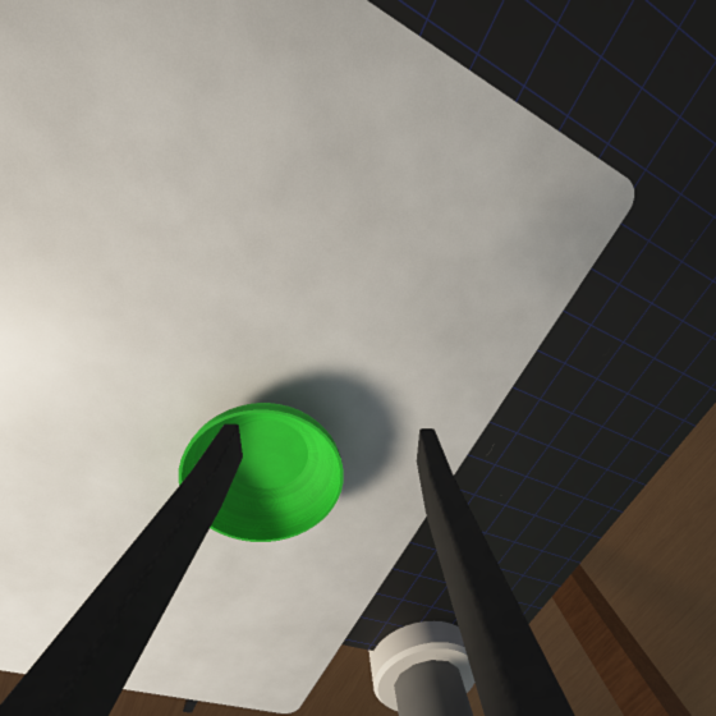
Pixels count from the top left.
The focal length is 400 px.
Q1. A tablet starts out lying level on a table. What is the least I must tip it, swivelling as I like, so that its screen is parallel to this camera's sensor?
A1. 23°

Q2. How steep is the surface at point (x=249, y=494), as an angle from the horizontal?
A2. 28°

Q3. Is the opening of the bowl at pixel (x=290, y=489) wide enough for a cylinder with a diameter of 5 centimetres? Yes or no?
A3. Yes

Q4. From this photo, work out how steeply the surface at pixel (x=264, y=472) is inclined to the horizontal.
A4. 0°

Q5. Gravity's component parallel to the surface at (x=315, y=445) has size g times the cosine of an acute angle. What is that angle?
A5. 60°

